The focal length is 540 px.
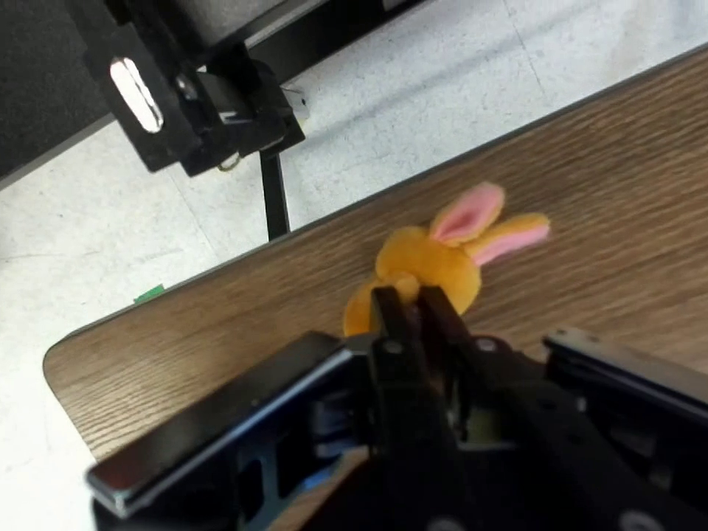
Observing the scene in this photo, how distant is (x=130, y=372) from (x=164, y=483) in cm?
19.6

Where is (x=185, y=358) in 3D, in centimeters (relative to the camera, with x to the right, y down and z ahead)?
(-8.1, 4.4, 25.4)

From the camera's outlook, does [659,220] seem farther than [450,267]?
Yes

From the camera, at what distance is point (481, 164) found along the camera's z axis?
0.719 ft

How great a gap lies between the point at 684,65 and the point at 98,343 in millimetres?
274

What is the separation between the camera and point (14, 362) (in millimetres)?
1093

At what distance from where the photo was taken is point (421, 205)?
0.225 metres

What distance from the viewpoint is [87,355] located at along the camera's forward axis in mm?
260

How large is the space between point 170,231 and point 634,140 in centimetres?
88.3

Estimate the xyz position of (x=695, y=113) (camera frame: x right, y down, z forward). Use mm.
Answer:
(126, -56, 208)

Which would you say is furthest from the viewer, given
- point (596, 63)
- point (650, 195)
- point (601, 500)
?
point (596, 63)

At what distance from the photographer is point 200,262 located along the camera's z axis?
0.992m

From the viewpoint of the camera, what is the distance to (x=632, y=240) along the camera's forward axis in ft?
0.732

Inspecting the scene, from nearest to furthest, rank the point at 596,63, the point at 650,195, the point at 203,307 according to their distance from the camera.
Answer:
the point at 650,195, the point at 203,307, the point at 596,63

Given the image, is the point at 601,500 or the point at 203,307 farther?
the point at 203,307

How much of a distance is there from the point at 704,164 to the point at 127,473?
22.3 cm

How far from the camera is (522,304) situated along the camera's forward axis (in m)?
0.234

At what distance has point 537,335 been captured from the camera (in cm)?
23.8

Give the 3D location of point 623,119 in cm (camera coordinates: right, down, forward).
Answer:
(10.1, -5.5, 21.0)

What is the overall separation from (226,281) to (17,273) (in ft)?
3.251

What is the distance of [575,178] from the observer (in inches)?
8.58
